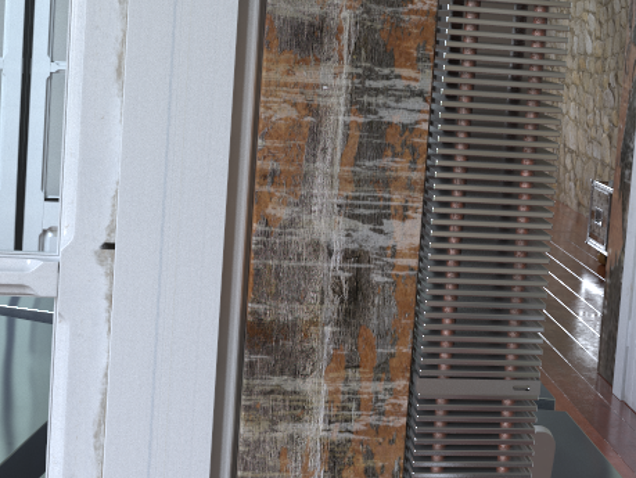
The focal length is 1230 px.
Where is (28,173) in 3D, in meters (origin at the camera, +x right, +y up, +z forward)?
(-0.25, 0.06, 1.11)

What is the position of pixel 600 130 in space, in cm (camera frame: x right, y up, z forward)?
(210, 80, 896)

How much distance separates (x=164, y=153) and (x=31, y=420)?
0.27 m

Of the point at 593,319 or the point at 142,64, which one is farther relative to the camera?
the point at 593,319

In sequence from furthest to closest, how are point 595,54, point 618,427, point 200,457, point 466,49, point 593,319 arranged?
point 595,54 → point 593,319 → point 618,427 → point 200,457 → point 466,49

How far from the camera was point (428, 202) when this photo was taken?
43.7 inches

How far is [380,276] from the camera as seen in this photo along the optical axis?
3.67 ft

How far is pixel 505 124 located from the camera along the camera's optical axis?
1.13m

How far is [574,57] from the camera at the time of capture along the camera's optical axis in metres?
9.72

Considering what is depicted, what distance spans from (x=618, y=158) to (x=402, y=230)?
399 cm

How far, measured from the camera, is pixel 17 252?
1.13 m

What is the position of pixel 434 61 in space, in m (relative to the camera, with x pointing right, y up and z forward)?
(0.10, 0.16, 1.09)

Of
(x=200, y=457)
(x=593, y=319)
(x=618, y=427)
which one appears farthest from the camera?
(x=593, y=319)

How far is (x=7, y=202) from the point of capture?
1.12 meters

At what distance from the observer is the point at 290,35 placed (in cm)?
107

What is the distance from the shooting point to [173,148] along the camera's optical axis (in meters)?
1.09

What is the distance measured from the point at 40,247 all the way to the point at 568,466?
129 centimetres

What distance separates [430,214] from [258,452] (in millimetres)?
264

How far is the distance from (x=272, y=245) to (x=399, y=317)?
134 mm

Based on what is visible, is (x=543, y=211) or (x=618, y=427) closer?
(x=543, y=211)

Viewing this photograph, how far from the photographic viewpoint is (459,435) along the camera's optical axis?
44.8 inches

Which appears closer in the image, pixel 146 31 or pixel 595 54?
pixel 146 31

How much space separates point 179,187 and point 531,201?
0.31 metres
